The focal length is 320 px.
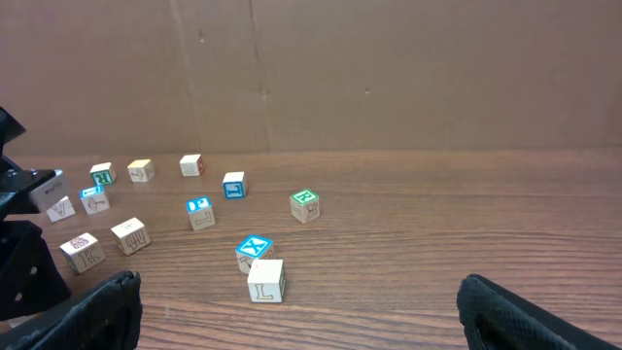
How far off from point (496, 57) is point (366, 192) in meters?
0.319

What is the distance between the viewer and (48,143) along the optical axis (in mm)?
730

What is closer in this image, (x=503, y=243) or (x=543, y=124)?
(x=503, y=243)

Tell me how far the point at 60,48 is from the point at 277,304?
669 millimetres

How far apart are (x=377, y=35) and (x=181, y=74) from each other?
369mm

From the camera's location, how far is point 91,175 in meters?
0.543

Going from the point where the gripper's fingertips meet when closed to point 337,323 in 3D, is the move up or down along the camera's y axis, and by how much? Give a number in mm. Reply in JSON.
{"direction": "down", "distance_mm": 99}

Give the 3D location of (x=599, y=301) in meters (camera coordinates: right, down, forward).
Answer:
(0.263, 0.116, 0.283)

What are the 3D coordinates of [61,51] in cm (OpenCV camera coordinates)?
(-48.9, -24.3, 61.9)

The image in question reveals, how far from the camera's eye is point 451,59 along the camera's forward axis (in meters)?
0.530

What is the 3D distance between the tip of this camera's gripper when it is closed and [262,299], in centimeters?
23.3

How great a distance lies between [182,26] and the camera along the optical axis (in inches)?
22.07

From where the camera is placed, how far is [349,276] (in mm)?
330

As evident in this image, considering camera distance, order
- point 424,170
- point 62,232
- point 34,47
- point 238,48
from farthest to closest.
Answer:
point 34,47 > point 238,48 > point 424,170 > point 62,232

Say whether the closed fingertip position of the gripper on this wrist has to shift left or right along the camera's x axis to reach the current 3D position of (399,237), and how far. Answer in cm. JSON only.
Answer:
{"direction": "right", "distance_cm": 11.1}

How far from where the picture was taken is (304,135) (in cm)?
62.3

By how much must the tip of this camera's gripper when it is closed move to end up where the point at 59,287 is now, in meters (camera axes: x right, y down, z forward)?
(-0.227, 0.069, 0.191)

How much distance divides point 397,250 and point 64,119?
75.3 centimetres

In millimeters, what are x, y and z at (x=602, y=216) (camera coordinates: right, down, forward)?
(366, 53, 389)

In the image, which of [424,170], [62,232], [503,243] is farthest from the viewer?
[424,170]

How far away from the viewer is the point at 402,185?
1.605 ft

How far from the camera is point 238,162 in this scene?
607mm

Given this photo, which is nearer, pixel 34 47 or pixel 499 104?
pixel 499 104

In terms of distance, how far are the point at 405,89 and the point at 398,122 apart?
6.0cm

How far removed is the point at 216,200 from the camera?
0.485m

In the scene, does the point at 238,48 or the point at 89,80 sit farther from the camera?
the point at 89,80

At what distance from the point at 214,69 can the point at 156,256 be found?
360 mm
